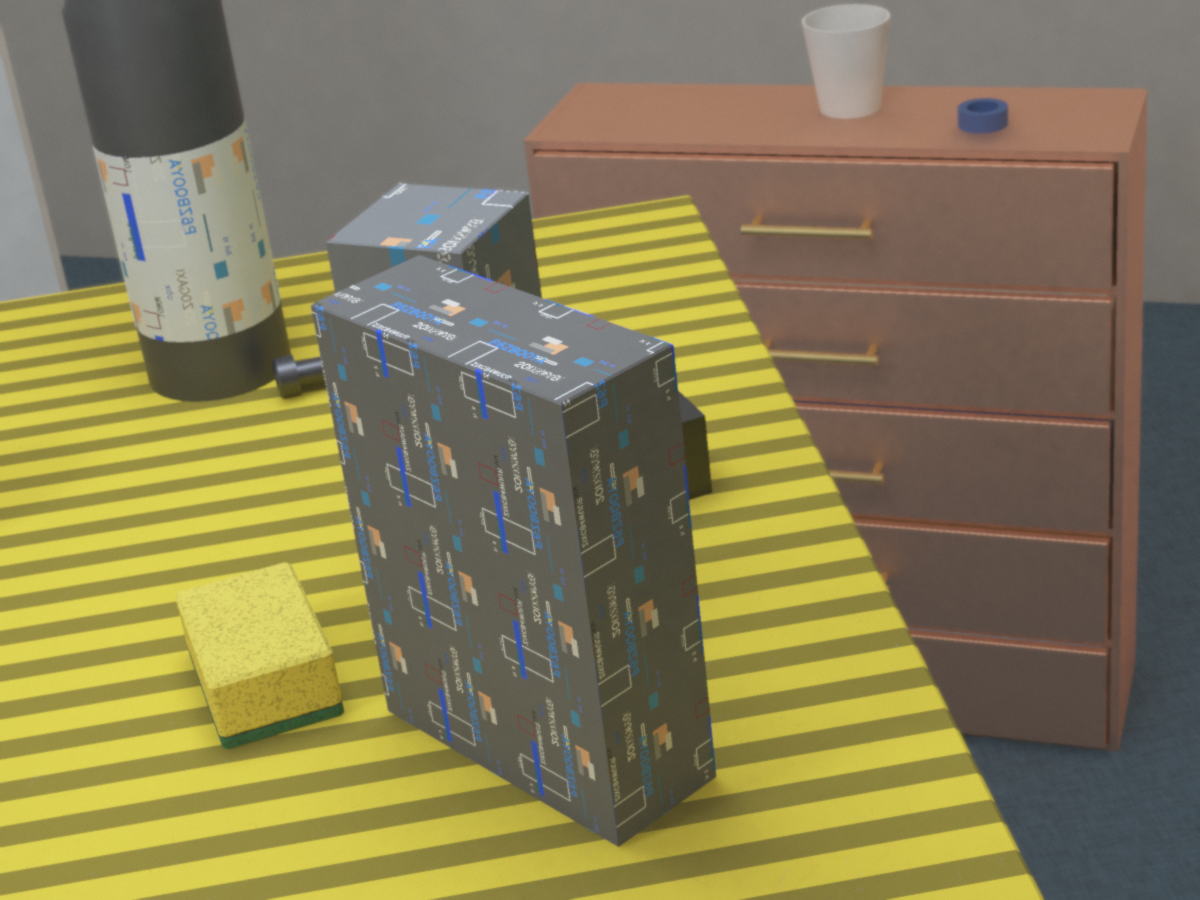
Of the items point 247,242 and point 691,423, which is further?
point 247,242

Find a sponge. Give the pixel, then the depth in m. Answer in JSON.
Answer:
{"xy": [259, 655], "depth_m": 0.933}

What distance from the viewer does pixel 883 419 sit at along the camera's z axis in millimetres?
2236

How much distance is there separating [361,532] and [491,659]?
3.34 inches

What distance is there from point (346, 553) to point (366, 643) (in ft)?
0.284

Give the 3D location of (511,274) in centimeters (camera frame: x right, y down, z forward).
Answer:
(-4.1, -8.1, 96.1)

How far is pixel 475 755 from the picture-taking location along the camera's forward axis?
90.3 centimetres

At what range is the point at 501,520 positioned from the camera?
80.9 centimetres

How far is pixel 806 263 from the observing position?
2.173 meters

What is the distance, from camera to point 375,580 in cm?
90.4

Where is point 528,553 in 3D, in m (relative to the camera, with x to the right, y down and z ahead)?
(-0.028, 0.040, 0.805)

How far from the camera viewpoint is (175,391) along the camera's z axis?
1245 millimetres

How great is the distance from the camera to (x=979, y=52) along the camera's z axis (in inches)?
127.30

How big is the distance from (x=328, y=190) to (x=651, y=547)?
302.1cm

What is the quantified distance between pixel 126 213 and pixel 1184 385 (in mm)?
2213

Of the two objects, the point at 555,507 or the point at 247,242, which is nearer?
the point at 555,507

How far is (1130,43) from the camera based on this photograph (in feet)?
10.340

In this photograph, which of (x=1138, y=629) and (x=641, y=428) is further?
(x=1138, y=629)
